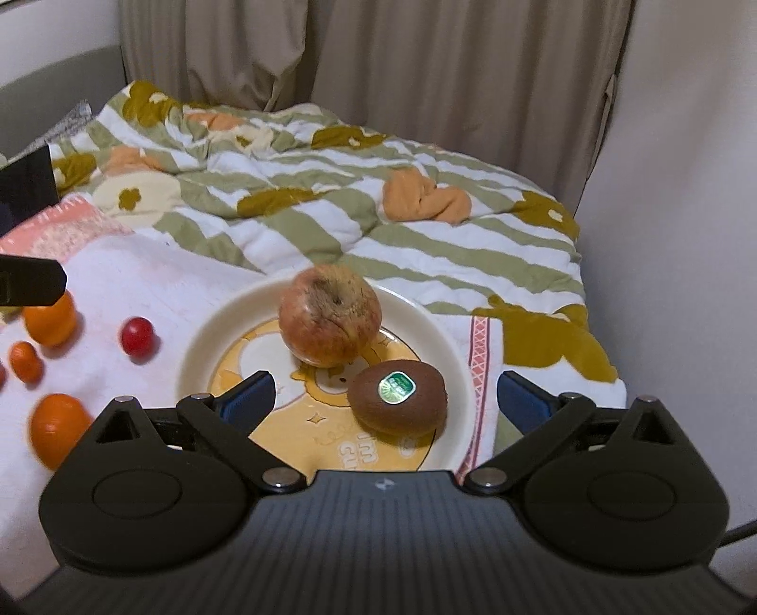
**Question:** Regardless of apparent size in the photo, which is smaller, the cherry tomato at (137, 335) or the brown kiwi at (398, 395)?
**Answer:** the cherry tomato

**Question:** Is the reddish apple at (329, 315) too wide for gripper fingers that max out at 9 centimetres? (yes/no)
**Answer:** no

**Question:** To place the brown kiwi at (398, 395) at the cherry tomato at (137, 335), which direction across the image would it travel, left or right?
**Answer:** left

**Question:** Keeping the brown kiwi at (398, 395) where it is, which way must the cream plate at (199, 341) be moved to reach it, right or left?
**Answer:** right

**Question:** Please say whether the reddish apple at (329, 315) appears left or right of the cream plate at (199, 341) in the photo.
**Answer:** right

